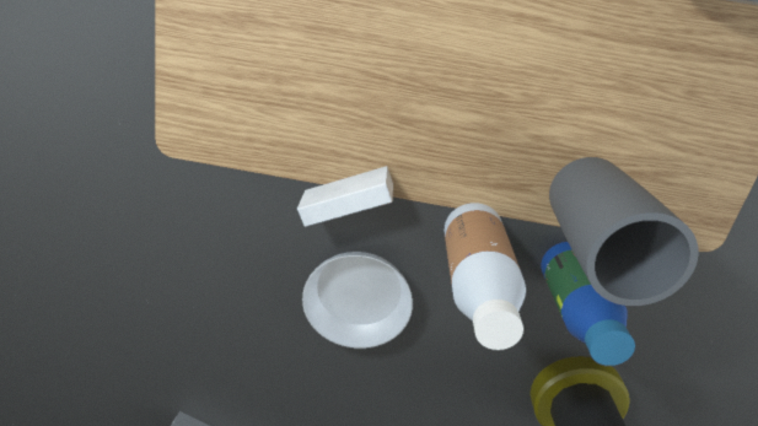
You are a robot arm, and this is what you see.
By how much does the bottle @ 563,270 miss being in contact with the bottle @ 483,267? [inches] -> 1.7
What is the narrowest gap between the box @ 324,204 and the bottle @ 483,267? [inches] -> 2.2
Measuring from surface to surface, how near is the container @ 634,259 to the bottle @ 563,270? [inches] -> 0.6
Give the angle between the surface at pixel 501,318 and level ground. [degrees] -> 1
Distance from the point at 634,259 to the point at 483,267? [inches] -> 4.7
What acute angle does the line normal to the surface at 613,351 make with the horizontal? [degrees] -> 90
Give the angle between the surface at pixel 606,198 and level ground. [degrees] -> 89
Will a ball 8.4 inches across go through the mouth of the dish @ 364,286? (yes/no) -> No.
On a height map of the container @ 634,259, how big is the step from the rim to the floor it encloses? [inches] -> 4.4
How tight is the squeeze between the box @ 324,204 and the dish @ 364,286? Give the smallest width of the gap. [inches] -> 1.7
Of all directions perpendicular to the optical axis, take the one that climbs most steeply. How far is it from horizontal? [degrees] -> 25
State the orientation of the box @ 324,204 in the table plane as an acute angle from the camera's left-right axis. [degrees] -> 18
